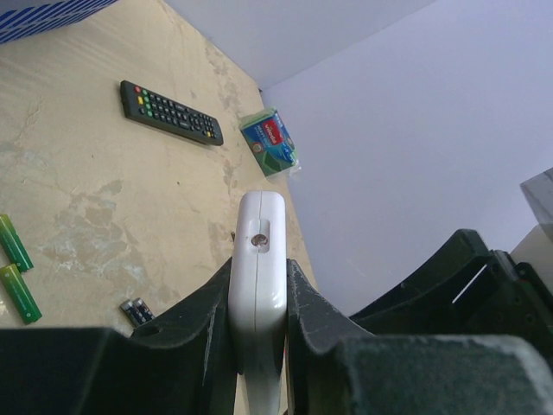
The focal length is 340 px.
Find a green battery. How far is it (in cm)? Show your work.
Position in the image: (10, 277)
Opposite edges: (5, 267), (33, 321)
Span in pixels = √((33 - 5)² + (321 - 267)²) = 61 px
Physical span ≈ 4.2 cm
Depth = focal length × physical span / span in pixels = 340 × 4.2 / 61 = 23.4 cm
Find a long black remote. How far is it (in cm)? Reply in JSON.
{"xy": [147, 107], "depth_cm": 41.1}
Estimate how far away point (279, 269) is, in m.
0.102
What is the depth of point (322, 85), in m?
0.890
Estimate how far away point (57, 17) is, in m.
0.287
